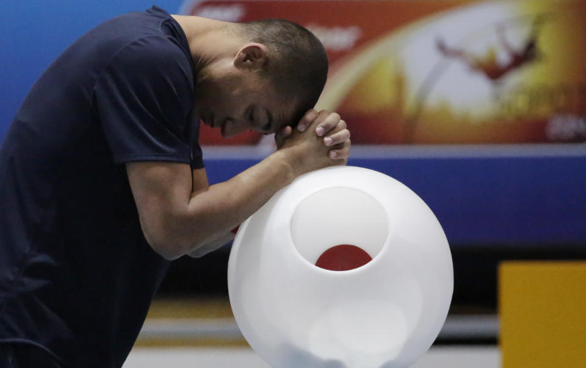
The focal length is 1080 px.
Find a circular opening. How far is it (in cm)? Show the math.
Location: (339, 229)
Opposite edges: (290, 229), (387, 227)
Apparent span = √((387 - 290)² + (229 - 227)²) = 97 px
Actual span ≈ 14.0 cm
Distance from the camera = focal length · actual span / apparent span = 1080 · 14.0 / 97 = 155.9 cm
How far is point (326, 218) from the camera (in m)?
1.552
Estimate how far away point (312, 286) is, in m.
1.475
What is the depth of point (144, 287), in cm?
169.3
